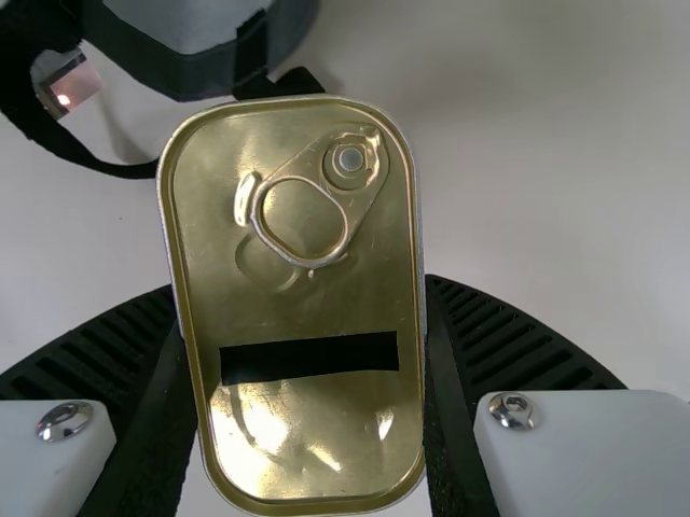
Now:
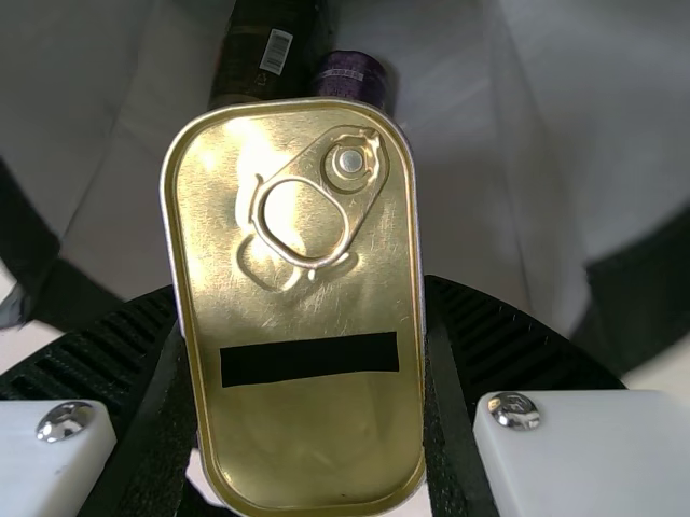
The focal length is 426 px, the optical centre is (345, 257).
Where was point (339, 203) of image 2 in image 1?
moved
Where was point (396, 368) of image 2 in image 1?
moved
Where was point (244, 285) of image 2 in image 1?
moved
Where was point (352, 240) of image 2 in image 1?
moved
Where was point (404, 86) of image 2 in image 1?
out of view
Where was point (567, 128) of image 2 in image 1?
out of view
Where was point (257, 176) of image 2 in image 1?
moved
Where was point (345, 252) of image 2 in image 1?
moved
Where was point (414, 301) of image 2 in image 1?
moved
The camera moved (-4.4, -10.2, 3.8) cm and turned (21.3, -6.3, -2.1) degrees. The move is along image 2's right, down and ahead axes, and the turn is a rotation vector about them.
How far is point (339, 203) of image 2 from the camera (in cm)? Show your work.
Match in image 1: it moved, so can't triangulate
Depth by eye ≈ 9.1 cm
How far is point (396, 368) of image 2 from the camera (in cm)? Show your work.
Match in image 1: it moved, so can't triangulate
Depth by eye ≈ 9.5 cm
